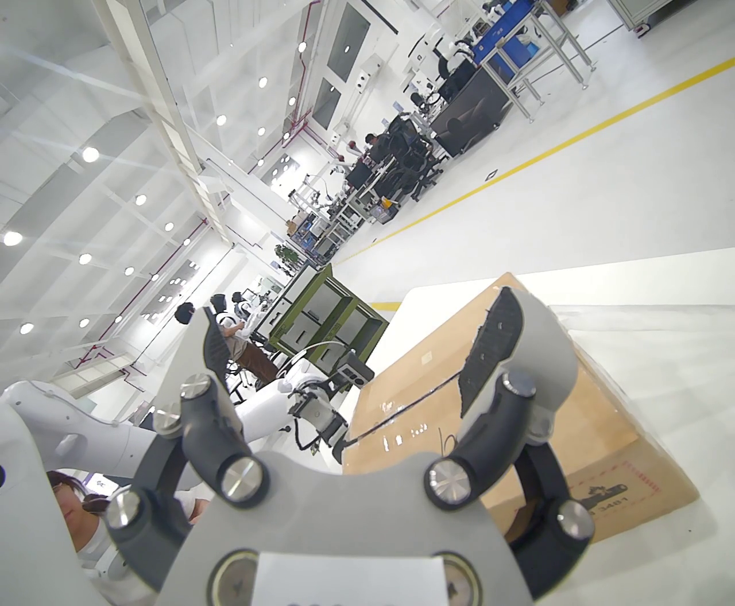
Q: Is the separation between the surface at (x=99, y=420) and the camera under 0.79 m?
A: yes
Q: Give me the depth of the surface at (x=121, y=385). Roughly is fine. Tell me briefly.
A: Somewhere near 5.0 m.
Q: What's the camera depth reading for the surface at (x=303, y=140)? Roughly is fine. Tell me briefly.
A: Estimated at 5.8 m.
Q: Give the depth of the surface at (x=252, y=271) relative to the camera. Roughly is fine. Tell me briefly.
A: 5.8 m, roughly.
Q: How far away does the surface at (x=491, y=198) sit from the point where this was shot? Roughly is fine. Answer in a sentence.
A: The surface at (x=491, y=198) sits about 2.5 m away.
